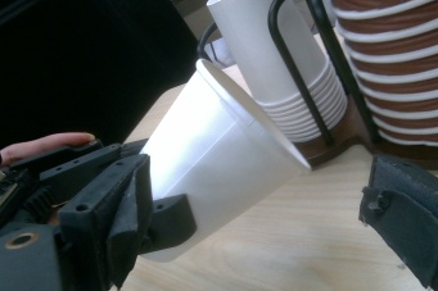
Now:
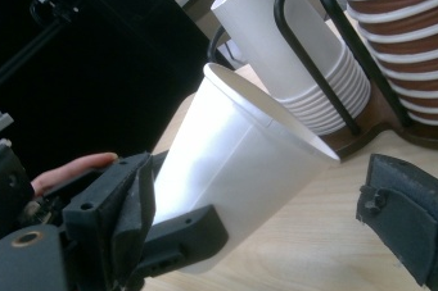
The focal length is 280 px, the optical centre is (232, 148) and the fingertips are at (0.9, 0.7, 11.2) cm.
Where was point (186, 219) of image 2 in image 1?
[158, 205]
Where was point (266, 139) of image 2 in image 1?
[246, 137]
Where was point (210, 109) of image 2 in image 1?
[197, 99]
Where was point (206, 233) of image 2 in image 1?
[175, 221]
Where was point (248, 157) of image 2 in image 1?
[226, 153]
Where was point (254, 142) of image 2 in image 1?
[235, 139]
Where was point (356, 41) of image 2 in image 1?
[340, 57]
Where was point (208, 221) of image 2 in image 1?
[179, 209]
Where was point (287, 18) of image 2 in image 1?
[279, 25]
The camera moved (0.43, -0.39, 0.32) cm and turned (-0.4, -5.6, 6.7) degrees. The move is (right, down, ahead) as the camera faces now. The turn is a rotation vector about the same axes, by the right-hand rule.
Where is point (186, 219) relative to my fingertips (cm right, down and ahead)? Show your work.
Match in image 1: (158, 205)
Lens distortion: small
Without the rotation = (158, 205) rotated by (0.4, 5.6, -6.7) degrees = (193, 208)
Shift in y = 208 - 219 = -11 px
Pixels from centre = 208 - 148 = 60 px
Depth = (focal length × move down - pixels from centre × move ahead) / shift = (280 × (-0.39) - 60 × 0.32) / (-11) = (-109.2 - 19.2) / (-11) = -128.4 / (-11) = 11.7 cm
Right of the camera = (x - centre x) × depth / focal length = (186 - 232) × 11.7 / 280 = -1.9 cm
Down from the camera = (y - centre y) × depth / focal length = (219 - 148) × 11.7 / 280 = 3.0 cm
From the fingertips = (right, down, depth) - fingertips = (-1.9, 3.0, 11.7) - (0.9, 0.7, 11.2) = (-2.8, 2.3, 0.5) cm
Between the fingers? no
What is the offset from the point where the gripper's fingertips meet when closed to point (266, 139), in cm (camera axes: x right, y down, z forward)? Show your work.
Match in image 1: (246, 137)
Lens distortion: small, but there's too little parallax to triangulate reliably
Depth ≈ 10.5 cm
Right of the camera = (x - centre x) × depth / focal length = (266 - 232) × 10.5 / 280 = 1.3 cm
Down from the camera = (y - centre y) × depth / focal length = (139 - 148) × 10.5 / 280 = -0.3 cm
From the fingertips = (right, down, depth) - fingertips = (1.3, -0.3, 10.5) - (0.9, 0.7, 11.2) = (0.4, -1.0, -0.7) cm
Between the fingers? maybe
